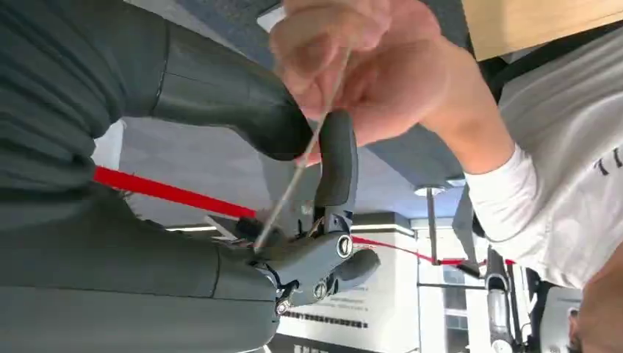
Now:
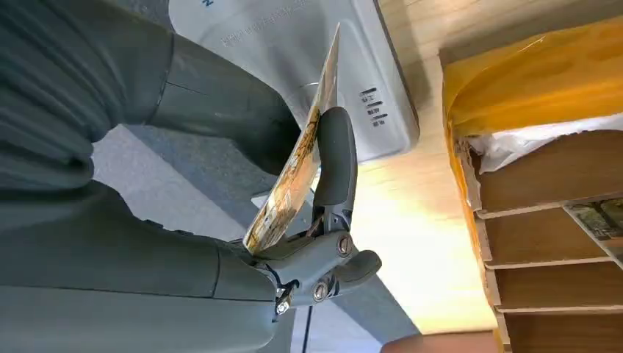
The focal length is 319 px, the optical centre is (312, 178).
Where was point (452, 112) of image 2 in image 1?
out of view
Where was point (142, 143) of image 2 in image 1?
out of view
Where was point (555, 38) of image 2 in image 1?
out of view
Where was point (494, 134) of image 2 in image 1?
out of view
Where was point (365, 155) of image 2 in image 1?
out of view
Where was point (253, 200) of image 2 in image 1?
[260, 21]
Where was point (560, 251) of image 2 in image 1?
out of view
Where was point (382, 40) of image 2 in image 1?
out of view
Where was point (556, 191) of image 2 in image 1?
out of view
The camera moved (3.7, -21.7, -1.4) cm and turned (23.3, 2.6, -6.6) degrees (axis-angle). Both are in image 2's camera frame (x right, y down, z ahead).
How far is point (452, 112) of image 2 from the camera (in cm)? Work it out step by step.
Same point in image 1: out of view, so can't triangulate
Depth ≈ 14.0 cm
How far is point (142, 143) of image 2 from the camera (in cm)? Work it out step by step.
Same point in image 1: out of view, so can't triangulate
Depth ≈ 139.3 cm
